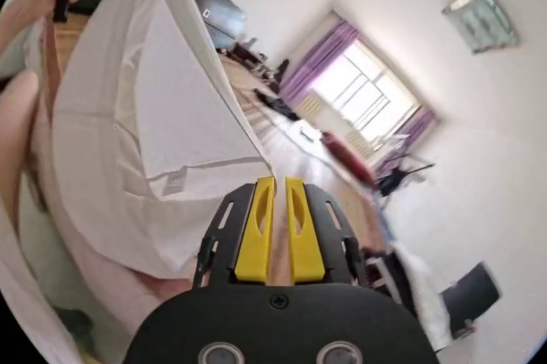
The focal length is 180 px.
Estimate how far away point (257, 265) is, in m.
0.061
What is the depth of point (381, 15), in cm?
274.2
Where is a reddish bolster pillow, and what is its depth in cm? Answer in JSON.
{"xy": [344, 153], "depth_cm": 166.9}
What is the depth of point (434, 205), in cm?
272.0
